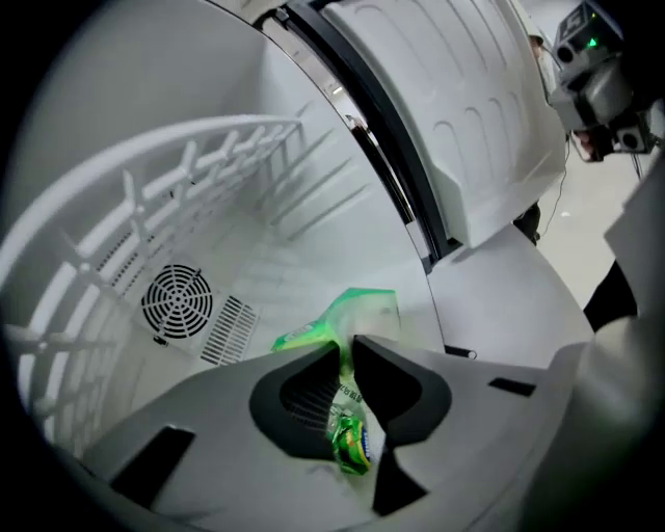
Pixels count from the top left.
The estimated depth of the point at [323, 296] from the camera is 0.329 metres.
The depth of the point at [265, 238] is 0.256 metres.
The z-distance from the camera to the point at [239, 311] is 0.188 metres.
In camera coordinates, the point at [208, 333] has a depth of 0.143 metres.
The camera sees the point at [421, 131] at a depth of 0.139 metres.
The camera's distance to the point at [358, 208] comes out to 0.208 metres.
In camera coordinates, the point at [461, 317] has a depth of 0.207 metres.
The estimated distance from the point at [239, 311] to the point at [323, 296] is 0.174 metres.
